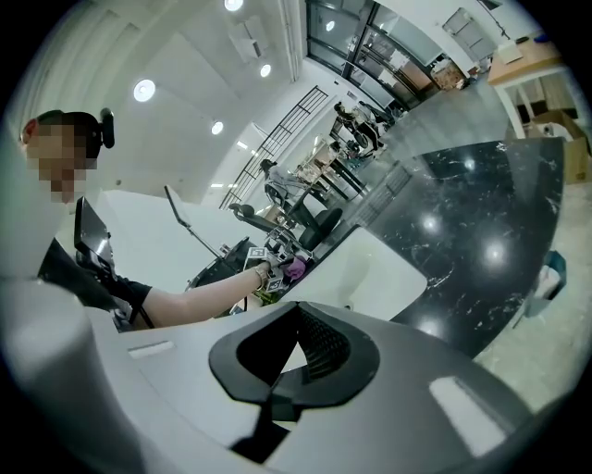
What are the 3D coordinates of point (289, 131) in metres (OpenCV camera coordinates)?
(-0.276, -3.971, 4.847)

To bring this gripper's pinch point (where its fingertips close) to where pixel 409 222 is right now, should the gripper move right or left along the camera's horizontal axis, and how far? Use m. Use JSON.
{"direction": "right", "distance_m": 0.221}

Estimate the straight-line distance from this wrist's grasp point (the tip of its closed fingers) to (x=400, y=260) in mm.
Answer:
199

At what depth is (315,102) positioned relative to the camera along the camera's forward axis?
432.8 cm

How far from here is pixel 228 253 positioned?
73.70 inches

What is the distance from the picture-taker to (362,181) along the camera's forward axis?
2.62 meters

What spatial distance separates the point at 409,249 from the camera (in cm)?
19.0

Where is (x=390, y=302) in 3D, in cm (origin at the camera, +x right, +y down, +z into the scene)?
(13.3, 10.0, 16.5)

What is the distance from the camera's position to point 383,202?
1.172 ft

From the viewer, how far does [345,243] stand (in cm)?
40.6

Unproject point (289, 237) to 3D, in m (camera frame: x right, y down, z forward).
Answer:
(-0.029, 0.019, 0.508)

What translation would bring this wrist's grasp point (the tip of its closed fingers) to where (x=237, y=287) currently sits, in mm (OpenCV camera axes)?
(-157, 99, 247)

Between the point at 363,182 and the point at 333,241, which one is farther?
the point at 363,182

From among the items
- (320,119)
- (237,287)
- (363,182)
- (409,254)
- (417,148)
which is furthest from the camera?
(320,119)

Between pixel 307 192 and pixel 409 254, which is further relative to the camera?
pixel 307 192

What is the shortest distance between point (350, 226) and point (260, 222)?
2.683 feet

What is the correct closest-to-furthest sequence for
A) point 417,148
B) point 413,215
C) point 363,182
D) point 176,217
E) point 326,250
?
point 413,215 → point 326,250 → point 176,217 → point 417,148 → point 363,182

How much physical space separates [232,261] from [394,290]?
6.705 ft

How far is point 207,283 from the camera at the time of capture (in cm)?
112.7

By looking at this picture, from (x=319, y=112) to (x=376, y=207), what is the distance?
20.391 ft

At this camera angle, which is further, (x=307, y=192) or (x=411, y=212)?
(x=307, y=192)

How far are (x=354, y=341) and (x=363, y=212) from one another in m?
0.44

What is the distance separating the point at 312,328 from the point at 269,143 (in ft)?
20.61

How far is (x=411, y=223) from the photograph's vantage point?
0.716 feet

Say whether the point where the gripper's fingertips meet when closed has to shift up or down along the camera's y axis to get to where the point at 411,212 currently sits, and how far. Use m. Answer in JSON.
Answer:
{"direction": "up", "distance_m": 0.093}

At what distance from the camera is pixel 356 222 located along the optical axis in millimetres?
428

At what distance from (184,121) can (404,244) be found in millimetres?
5215
